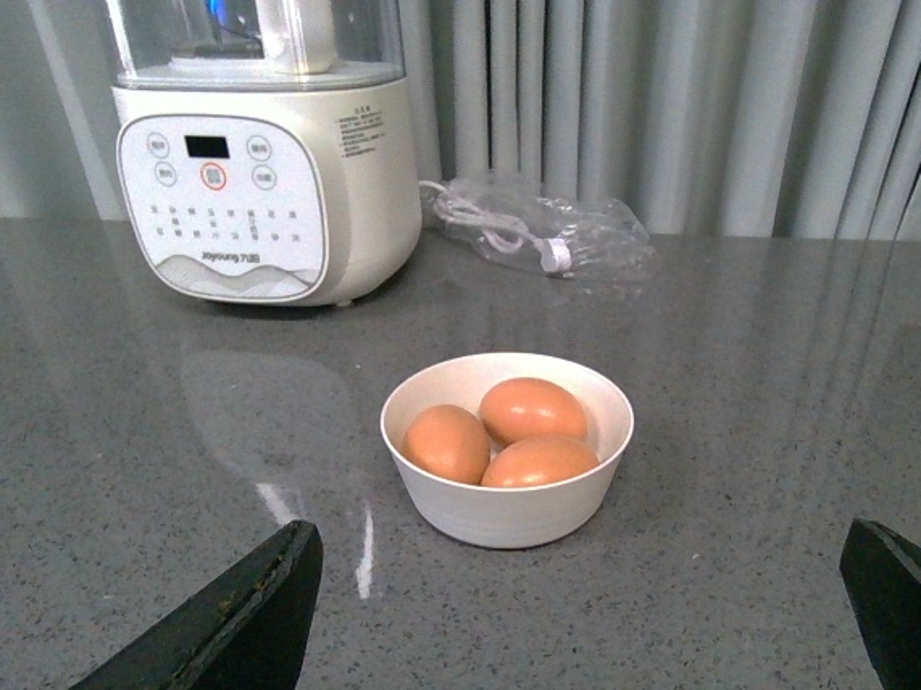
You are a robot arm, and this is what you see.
* **required lateral move for the bowl located at [484, 515]:** left
* **the egg located at [528, 408] ahead of fingertips along the tool axis (centimetres):** 20.0
* **gripper advance to level with the bowl located at [484, 515] (centimetres):** 12.9
